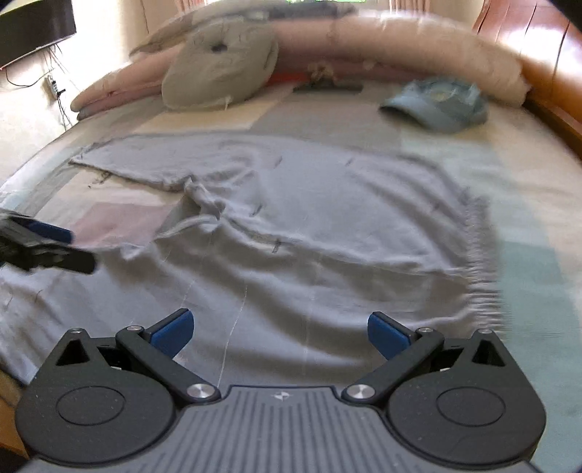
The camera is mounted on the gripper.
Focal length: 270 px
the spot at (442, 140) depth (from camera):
13.4 inches
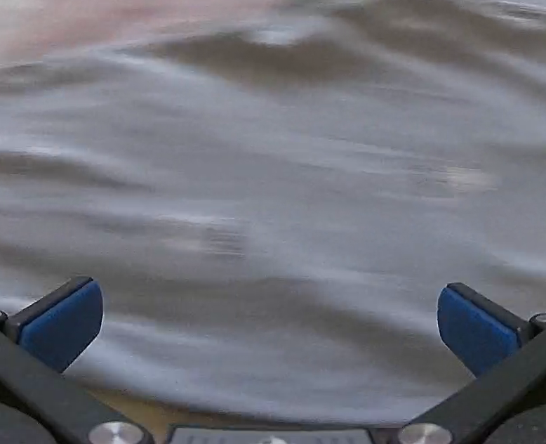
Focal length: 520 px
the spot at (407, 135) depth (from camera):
8.7 inches
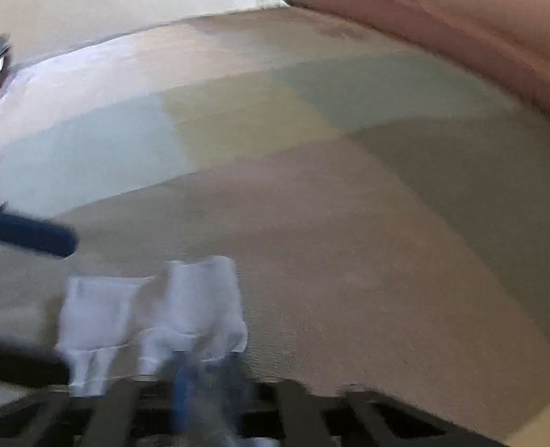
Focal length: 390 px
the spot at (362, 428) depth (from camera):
2.8 inches
